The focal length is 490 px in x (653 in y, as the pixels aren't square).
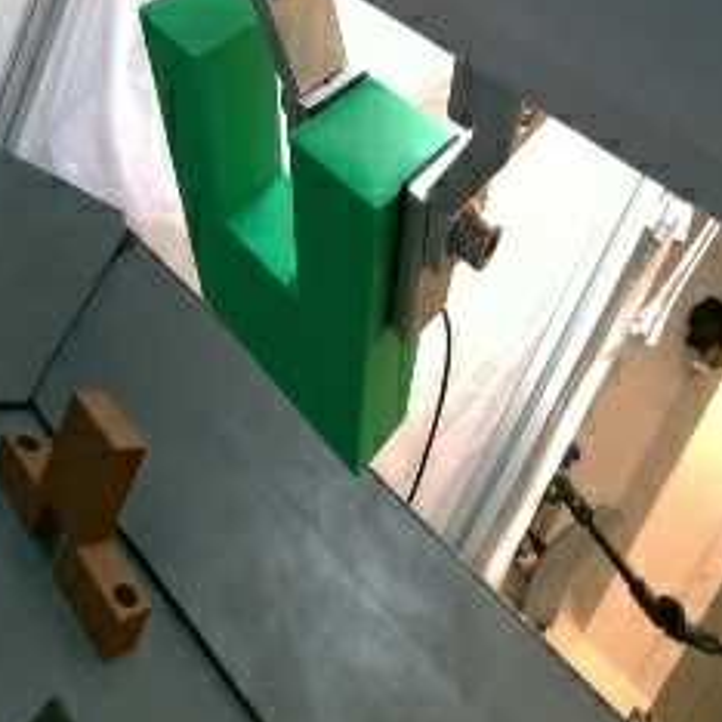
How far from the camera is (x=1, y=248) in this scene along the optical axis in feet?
1.553

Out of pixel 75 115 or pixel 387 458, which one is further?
pixel 75 115

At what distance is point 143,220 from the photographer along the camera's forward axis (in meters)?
0.655

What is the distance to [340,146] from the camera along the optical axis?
0.389 feet

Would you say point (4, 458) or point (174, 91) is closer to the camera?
point (174, 91)

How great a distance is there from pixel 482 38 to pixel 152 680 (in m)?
0.394

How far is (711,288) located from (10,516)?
5.676 m

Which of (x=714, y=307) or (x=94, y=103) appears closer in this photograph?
(x=94, y=103)

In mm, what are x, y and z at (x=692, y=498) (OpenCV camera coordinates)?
(2493, 776, 3710)

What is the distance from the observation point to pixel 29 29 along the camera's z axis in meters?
0.729

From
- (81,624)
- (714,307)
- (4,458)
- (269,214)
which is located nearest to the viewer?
(269,214)

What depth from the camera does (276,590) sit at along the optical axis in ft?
1.409

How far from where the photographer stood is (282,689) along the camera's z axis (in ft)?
1.282

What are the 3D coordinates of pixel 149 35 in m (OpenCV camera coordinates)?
(-0.066, -0.077, 0.148)

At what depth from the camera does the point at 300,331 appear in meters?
0.160

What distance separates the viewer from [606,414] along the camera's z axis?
179.52 inches

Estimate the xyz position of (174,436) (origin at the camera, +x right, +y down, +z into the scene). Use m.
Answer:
(-0.194, 0.059, 0.493)

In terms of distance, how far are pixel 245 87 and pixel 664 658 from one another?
3428 millimetres

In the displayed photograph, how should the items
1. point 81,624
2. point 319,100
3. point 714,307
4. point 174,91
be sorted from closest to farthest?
point 319,100 < point 174,91 < point 81,624 < point 714,307

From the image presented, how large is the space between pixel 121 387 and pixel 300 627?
27.7 centimetres

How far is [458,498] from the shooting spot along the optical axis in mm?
552

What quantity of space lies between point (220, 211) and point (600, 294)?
44.9 centimetres

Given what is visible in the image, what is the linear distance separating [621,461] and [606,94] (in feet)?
16.450
